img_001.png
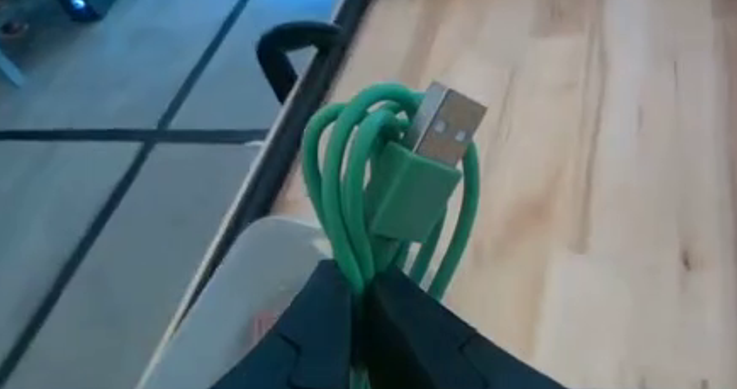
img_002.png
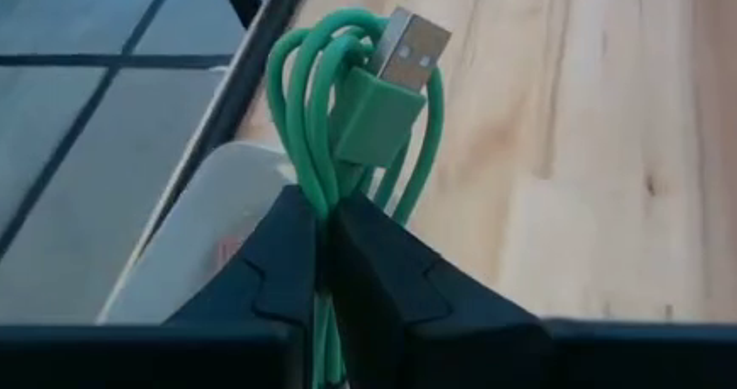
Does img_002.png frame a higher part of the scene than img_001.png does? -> No.
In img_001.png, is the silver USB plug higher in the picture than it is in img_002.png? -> No.
